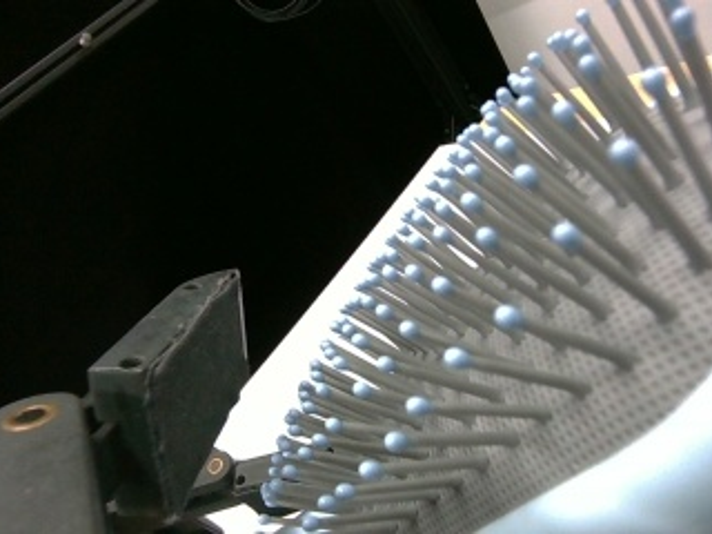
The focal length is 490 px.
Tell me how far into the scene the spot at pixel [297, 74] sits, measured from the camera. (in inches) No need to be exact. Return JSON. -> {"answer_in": 53}
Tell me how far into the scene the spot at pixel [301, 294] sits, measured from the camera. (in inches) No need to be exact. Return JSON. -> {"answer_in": 56}
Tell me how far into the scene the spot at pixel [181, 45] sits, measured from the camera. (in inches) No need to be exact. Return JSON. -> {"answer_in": 46}
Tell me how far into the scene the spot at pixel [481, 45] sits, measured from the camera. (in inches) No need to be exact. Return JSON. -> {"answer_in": 53}
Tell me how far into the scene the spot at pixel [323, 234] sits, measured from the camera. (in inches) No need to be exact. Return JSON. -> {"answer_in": 57}
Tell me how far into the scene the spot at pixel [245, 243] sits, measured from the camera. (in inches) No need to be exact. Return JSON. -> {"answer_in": 52}
